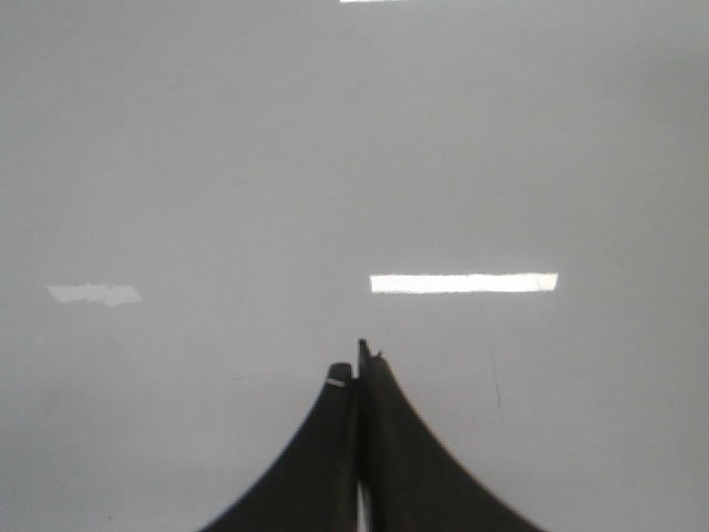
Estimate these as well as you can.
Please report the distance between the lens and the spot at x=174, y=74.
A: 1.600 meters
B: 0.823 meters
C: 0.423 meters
C
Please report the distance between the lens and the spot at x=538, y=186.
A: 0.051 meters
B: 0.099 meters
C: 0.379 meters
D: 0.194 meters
C
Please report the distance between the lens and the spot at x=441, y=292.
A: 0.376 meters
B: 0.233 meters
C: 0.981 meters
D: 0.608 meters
A
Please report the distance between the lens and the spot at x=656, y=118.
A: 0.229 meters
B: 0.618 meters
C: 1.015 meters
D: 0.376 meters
D
